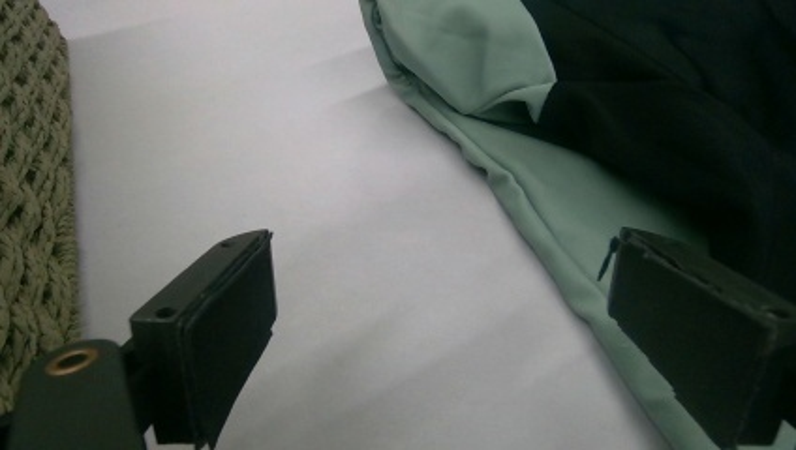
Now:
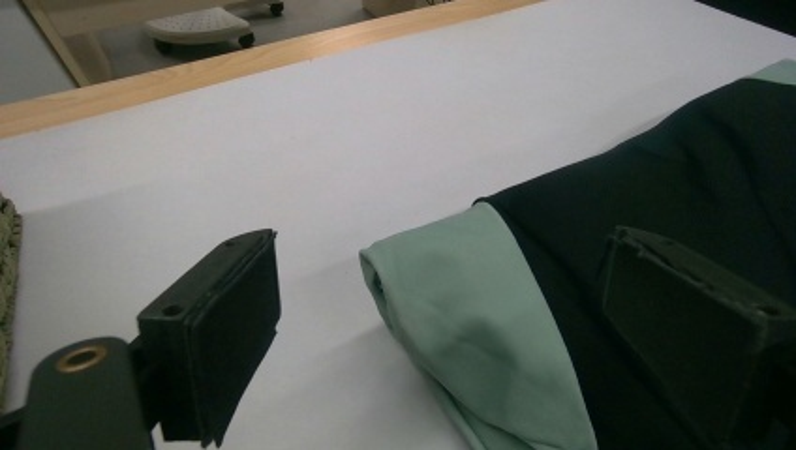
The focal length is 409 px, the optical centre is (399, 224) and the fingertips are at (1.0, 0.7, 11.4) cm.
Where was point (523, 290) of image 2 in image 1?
out of view
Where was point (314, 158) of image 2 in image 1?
out of view
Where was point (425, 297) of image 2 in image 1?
[415, 8]
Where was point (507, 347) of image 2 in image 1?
[481, 23]
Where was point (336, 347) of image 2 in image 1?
[343, 100]
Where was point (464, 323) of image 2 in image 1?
[446, 15]
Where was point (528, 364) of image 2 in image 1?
[498, 32]
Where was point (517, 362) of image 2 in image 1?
[489, 33]
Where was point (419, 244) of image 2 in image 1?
out of view
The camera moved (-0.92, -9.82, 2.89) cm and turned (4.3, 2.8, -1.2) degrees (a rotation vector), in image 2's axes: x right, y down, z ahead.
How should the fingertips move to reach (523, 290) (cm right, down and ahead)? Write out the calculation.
Match in image 1: out of view, so can't triangulate
Depth by eye ≈ 13.3 cm
Right of the camera = (x - centre x) * depth / focal length = (523 - 399) * 13.3 / 409 = 4.0 cm
Down from the camera = (y - centre y) * depth / focal length = (290 - 224) * 13.3 / 409 = 2.1 cm
Offset = (right, down, depth) - fingertips = (4.0, 2.1, 13.3) - (1.0, 0.7, 11.4) = (3.0, 1.4, 1.9) cm
Would the fingertips close on that exact spot? no
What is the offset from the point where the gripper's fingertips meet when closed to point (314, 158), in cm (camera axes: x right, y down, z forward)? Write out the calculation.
Match in image 1: out of view, so can't triangulate
Depth by eye ≈ 25.7 cm
Right of the camera = (x - centre x) * depth / focal length = (314 - 399) * 25.7 / 409 = -5.3 cm
Down from the camera = (y - centre y) * depth / focal length = (158 - 224) * 25.7 / 409 = -4.1 cm
Offset = (right, down, depth) - fingertips = (-5.3, -4.1, 25.7) - (1.0, 0.7, 11.4) = (-6.3, -4.8, 14.3) cm
Would the fingertips close on that exact spot? no
